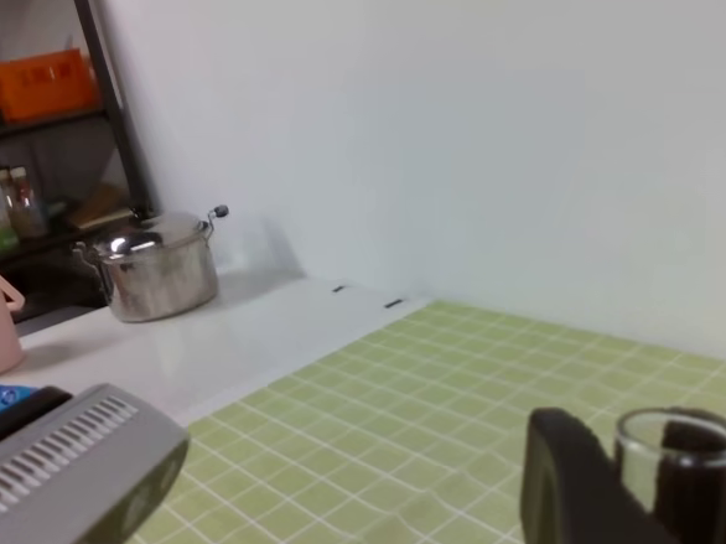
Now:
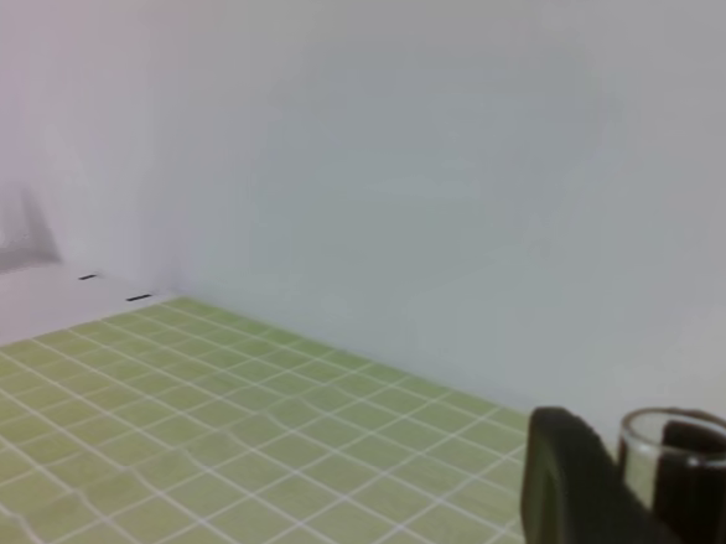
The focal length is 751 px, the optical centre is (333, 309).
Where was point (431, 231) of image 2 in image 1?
[695, 229]
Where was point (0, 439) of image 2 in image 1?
[371, 436]
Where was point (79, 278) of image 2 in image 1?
[332, 290]
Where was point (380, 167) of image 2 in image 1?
[639, 179]
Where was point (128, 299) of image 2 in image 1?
[386, 305]
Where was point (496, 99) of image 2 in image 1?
out of view
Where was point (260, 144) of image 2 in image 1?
[511, 166]
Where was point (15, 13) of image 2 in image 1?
[250, 71]
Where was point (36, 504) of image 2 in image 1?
[433, 484]
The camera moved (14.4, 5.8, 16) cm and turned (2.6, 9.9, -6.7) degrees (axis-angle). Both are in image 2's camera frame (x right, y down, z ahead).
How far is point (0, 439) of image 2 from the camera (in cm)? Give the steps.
In image 1: (371, 436)
Lens distortion: small
With the camera's turn undone = (371, 436) rotated by (-2.6, -9.9, 6.7) degrees = (223, 468)
Shift in x = 223 − 0 = 223 px
Pixels from centre = 223 − 333 = -110 px
Depth = (focal length × move right − pixels from centre × move ahead) ÷ shift = (751 × 14.4 − (-110) × 16) ÷ 223 = (10814.4 − (-1760)) ÷ 223 = 12574.4 ÷ 223 = 56.4 cm
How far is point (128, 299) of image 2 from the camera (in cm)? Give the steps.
In image 1: (386, 305)
Lens distortion: small
With the camera's turn undone = (386, 305) rotated by (-2.6, -9.9, 6.7) degrees = (254, 338)
Shift in x = 254 − 128 = 126 px
Pixels from centre = 254 − 333 = -79 px
Depth = (focal length × move right − pixels from centre × move ahead) ÷ shift = (751 × 14.4 − (-79) × 16) ÷ 126 = (10814.4 − (-1264)) ÷ 126 = 12078.4 ÷ 126 = 95.9 cm
